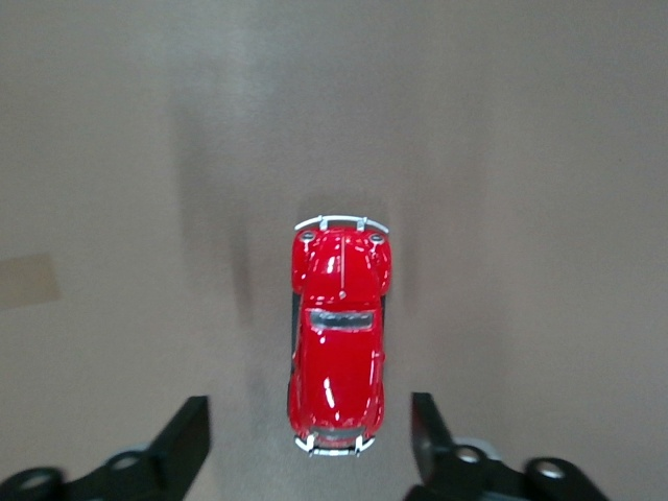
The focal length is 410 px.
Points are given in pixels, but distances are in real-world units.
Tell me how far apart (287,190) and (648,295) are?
0.190 meters

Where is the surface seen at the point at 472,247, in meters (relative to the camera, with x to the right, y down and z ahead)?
(0.066, -0.003, 0.197)

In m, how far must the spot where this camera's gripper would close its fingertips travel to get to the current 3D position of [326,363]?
0.019

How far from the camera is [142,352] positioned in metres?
0.196

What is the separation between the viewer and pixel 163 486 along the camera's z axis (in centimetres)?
11.1

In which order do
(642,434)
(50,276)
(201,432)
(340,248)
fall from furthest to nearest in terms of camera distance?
(642,434)
(50,276)
(340,248)
(201,432)

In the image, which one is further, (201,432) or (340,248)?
(340,248)

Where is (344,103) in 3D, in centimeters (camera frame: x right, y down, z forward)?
(0.4, -7.0, 18.7)

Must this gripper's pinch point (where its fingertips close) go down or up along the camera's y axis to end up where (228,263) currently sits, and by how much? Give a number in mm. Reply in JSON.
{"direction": "up", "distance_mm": 58}

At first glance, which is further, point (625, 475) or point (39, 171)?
point (625, 475)

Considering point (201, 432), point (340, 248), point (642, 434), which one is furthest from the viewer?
point (642, 434)

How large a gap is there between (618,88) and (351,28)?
0.130 m

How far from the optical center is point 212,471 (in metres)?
0.204

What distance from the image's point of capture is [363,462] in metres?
0.207

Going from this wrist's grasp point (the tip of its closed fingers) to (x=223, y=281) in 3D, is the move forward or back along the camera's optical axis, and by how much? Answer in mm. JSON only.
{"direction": "forward", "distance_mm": 29}

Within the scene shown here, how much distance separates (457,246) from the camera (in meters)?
0.197

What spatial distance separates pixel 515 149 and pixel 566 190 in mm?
33

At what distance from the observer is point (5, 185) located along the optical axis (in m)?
0.184

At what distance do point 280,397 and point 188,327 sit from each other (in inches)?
2.24

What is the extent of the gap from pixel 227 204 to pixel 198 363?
0.079 m

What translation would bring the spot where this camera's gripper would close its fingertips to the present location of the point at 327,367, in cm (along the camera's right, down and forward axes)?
(0.6, -1.6, 0.1)

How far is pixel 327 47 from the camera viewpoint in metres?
0.183

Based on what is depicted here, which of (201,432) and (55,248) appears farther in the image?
(55,248)

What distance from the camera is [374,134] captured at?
189 mm

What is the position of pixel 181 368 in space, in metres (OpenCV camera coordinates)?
(-0.077, 0.056, 0.197)

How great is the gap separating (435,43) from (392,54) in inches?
0.81

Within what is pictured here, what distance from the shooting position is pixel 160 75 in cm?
18.2
